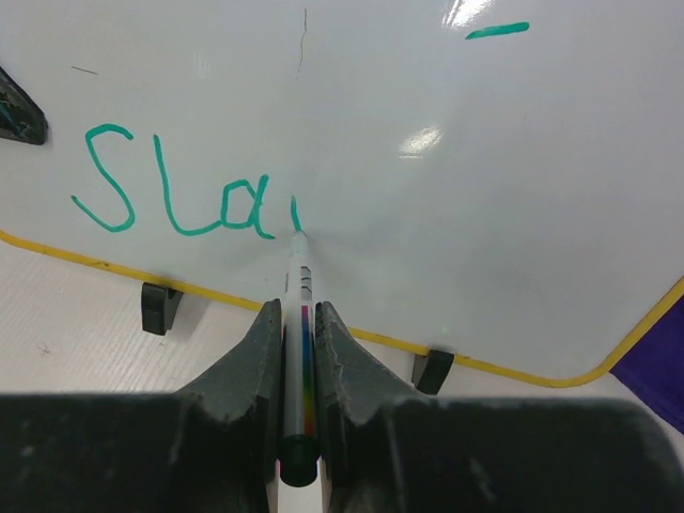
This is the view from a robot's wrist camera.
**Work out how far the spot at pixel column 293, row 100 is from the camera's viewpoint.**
about 18.7 cm

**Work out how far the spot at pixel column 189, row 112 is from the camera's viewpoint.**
about 19.2 cm

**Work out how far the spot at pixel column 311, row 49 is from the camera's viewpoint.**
about 17.5 cm

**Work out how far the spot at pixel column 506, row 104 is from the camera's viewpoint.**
about 18.3 cm

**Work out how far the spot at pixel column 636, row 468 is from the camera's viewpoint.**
about 3.2 cm

